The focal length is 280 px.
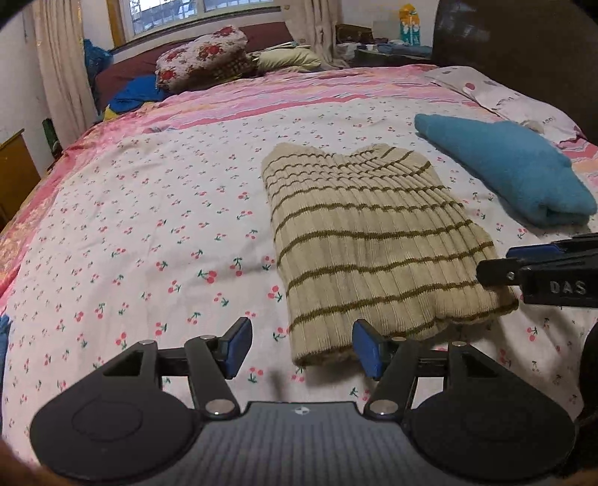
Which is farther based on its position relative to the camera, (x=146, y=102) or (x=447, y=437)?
(x=146, y=102)

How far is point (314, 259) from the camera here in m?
0.190

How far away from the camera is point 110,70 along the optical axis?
4.645ft

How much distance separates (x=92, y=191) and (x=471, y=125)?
0.687m

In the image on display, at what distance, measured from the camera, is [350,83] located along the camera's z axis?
799 mm

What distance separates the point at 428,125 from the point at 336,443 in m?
0.521

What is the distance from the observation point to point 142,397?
5.6 cm

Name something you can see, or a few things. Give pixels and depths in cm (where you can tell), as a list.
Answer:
- cherry-print bed sheet (157, 224): 31.2 cm
- folded blue towel (508, 168): 27.6 cm
- dark headboard (523, 45)

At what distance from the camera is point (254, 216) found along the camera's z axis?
0.304 meters

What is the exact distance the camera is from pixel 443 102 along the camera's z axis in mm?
693

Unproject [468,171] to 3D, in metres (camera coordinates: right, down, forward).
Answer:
(0.265, -0.139, 0.368)

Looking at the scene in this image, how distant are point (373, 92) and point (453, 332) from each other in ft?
2.492

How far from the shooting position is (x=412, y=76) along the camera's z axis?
0.928 metres

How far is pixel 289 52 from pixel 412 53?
0.748 metres

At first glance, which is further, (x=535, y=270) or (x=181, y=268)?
(x=181, y=268)

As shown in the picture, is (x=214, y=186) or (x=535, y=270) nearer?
(x=535, y=270)

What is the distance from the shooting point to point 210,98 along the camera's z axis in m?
0.796

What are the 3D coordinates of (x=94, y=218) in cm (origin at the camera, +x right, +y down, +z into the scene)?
(-32.5, -6.3, 34.6)
